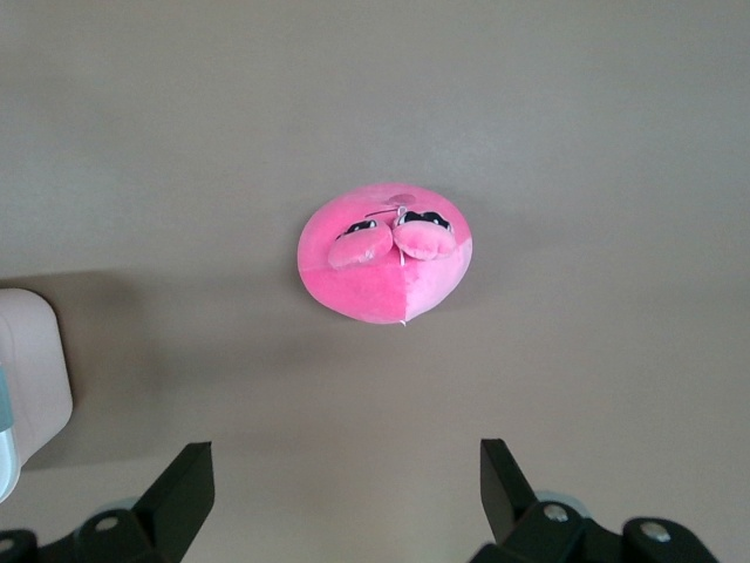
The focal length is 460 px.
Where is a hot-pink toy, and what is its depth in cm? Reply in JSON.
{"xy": [383, 252], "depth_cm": 37.9}
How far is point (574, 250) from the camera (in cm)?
56.8
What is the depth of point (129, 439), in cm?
60.0
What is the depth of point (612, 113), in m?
0.542
